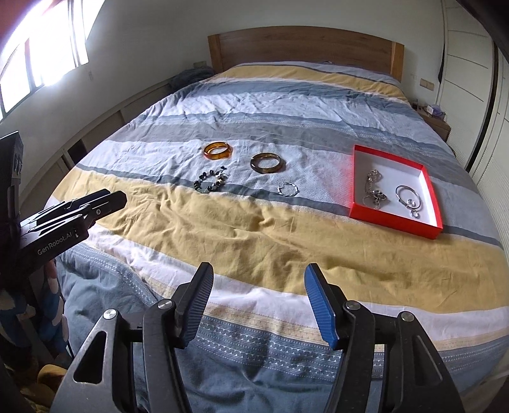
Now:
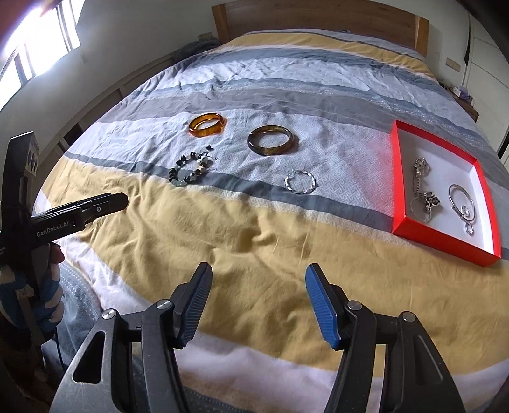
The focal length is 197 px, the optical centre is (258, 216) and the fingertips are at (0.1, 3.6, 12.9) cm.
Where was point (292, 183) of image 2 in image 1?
[282, 190]
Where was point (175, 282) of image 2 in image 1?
[210, 249]
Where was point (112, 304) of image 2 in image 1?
[155, 272]
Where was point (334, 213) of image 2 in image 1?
[309, 206]
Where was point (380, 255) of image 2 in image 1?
[341, 228]
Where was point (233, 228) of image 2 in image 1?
[246, 216]
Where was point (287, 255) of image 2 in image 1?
[282, 230]
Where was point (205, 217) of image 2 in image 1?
[227, 210]
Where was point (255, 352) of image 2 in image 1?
[266, 290]
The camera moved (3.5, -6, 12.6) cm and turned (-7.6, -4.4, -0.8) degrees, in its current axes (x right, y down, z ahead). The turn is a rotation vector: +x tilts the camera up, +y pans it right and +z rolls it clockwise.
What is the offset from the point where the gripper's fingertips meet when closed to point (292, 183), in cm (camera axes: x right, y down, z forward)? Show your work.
In image 1: (282, 190)
Lens distortion: small
Corrected for the turn = (282, 190) rotated by (7.6, 4.4, 0.8) degrees = (299, 163)
Disparity in y = 163 - 183 = -20 px
Pixels from centre = 163 - 216 = -53 px
Depth = (focal length * move down - pixels from centre * move ahead) / disparity = (197 * (-6) - (-53) * 12.6) / (-20) = (-1182 - (-667.8)) / (-20) = -514.2 / (-20) = 25.7 cm
Right of the camera = (x - centre x) * depth / focal length = (292 - 258) * 25.7 / 197 = 4.4 cm
Down from the camera = (y - centre y) * depth / focal length = (183 - 216) * 25.7 / 197 = -4.3 cm
From the fingertips = (right, down, depth) - fingertips = (4.4, -4.3, 25.7) - (0.1, 3.6, 12.9) = (4.3, -7.9, 12.8) cm
Would the fingertips close on that exact spot? no
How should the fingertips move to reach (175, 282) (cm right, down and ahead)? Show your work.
In image 1: (210, 249)
Lens distortion: too large to triangulate
Estimated depth: about 18.9 cm
Right of the camera: about -9.0 cm
Down from the camera: about 7.1 cm
From the fingertips = (right, down, depth) - fingertips = (-9.0, 7.1, 18.9) - (0.1, 3.6, 12.9) = (-9.1, 3.5, 6.0) cm
Would the fingertips close on that exact spot? no
